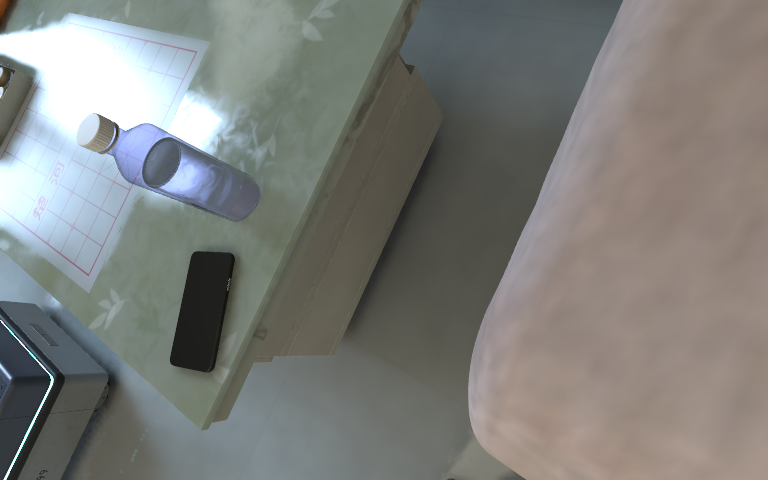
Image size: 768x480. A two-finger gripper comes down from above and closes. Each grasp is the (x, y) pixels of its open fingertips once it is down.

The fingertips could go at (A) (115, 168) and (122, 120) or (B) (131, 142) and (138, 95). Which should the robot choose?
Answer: A

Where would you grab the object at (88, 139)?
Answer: [[107, 168], [131, 118]]

